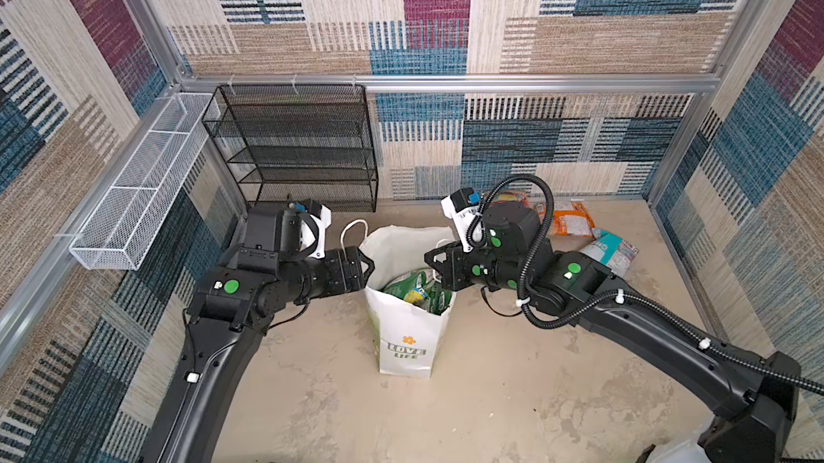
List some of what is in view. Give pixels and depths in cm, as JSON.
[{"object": "white wire mesh basket", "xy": [120, 233], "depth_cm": 71.1}, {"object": "black wire mesh shelf", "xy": [294, 147], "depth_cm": 112.9}]
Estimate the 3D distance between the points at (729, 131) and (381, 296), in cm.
86.3
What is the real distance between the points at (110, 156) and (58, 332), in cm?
31.2
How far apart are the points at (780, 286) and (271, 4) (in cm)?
113.6
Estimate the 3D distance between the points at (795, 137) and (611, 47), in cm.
39.4
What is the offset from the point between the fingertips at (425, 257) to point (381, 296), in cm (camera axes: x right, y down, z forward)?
-7.7, 6.7, 1.5
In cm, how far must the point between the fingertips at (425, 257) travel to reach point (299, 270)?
22.7
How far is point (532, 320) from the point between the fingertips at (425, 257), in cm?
24.4
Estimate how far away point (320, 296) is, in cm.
62.4
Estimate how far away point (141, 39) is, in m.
0.856
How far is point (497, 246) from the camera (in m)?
0.556
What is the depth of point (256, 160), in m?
1.114
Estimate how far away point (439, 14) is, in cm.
87.6
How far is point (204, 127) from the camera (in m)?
0.876
